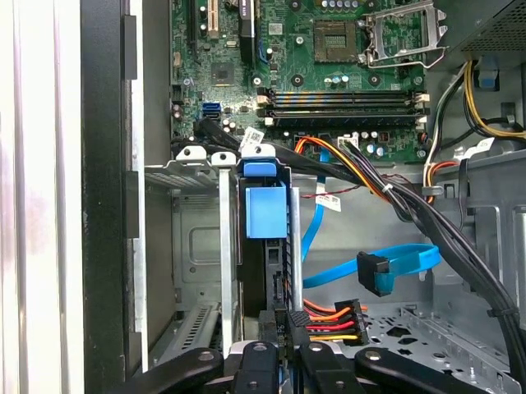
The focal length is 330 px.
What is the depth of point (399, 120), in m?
0.29
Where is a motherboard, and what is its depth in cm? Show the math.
Location: (278, 67)
Endpoints: (172, 81), (424, 81)
Size in pixels = 424 - 172 = 252 px
True size: about 24.4 cm
Depth = focal length * true size / size in pixels = 330 * 24.4 / 252 = 32.0 cm
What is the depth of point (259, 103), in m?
0.30
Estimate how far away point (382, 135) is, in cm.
30.7
